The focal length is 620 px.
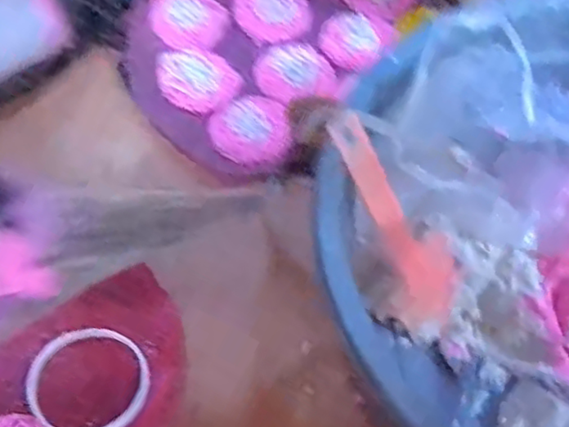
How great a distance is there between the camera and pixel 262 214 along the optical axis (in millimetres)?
575

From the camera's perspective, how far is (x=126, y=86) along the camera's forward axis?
0.633 m

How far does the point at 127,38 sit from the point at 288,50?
0.163 m

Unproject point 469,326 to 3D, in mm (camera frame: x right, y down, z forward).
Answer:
(156, 100, 519)

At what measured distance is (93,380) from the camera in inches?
17.60

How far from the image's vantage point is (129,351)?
457mm

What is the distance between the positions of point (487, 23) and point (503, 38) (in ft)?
0.066

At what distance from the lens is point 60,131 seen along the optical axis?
1.903 ft

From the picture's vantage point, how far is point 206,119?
2.031 feet

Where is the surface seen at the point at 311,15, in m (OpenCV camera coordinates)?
(0.026, -0.199, 0.708)

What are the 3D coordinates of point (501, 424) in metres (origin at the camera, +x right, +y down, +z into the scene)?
(0.172, 0.171, 0.474)

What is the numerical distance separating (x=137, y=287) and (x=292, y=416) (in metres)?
0.172

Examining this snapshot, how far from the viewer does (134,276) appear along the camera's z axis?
0.524 meters

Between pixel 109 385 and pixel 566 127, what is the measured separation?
39.8 cm

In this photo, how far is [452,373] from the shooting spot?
1.662ft

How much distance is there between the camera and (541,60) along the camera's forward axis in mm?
515

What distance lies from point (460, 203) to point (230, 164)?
0.217m
